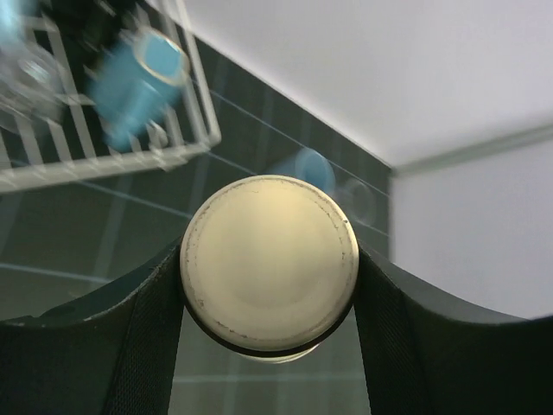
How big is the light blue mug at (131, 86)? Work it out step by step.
Actual span ≈ 11.6 cm
Opposite edges: (102, 117), (175, 43)
Apparent span = √((175 - 102)² + (117 - 43)²) = 104 px
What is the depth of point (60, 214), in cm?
38.2
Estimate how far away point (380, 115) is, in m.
0.73
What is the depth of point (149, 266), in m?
0.11
